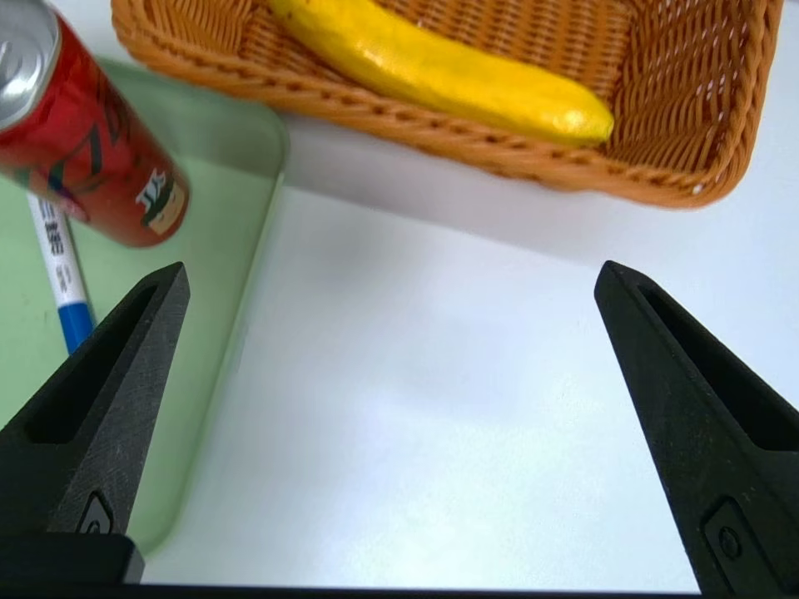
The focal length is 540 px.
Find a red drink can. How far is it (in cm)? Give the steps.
Location: (90, 150)
Opposite edges: (7, 176), (84, 46)
Span in the image = √((84 - 7)² + (176 - 46)²) = 151 px
Real span ≈ 5.3 cm
Depth = focal length × real span / span in the image = 540 × 5.3 / 151 = 19.0 cm
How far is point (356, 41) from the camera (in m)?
0.275
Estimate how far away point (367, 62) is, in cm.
28.0
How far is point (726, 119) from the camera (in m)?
0.243
